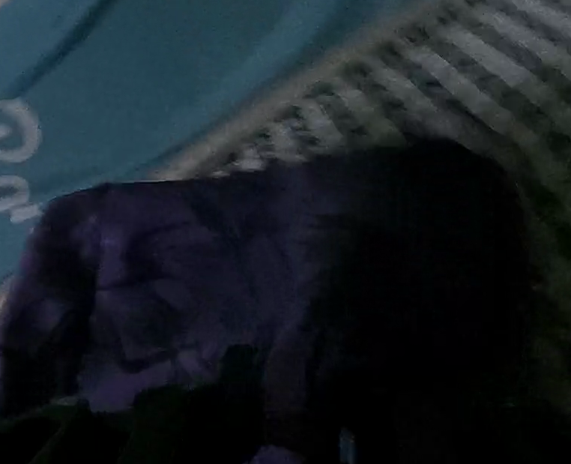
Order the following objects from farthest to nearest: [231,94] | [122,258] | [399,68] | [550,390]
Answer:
[231,94]
[399,68]
[122,258]
[550,390]

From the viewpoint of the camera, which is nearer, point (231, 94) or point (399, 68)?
point (399, 68)

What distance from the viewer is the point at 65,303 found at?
0.685 ft

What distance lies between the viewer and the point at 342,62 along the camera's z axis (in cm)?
34.9

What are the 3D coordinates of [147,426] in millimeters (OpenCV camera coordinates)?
(-21, 30, 80)

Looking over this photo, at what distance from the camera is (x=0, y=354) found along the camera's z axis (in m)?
0.199

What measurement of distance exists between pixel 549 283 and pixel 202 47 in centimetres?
26.3

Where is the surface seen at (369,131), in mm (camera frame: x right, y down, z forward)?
(45, -53, 293)

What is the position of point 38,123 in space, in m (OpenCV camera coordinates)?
(-0.170, -0.075, 0.354)

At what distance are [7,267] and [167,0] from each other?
0.228 meters

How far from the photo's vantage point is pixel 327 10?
13.77 inches

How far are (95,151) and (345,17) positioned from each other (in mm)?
191

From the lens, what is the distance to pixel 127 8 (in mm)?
337

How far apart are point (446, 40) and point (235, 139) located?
0.147 m

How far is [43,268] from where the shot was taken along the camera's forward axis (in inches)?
8.48

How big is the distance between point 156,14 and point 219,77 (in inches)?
2.36

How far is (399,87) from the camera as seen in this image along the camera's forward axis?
30.5cm

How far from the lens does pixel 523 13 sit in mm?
295

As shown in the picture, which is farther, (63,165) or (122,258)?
(63,165)

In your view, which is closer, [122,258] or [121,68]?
[122,258]

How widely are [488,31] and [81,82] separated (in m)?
0.262

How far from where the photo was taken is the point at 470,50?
29.6cm

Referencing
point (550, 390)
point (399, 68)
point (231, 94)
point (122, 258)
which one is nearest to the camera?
point (550, 390)
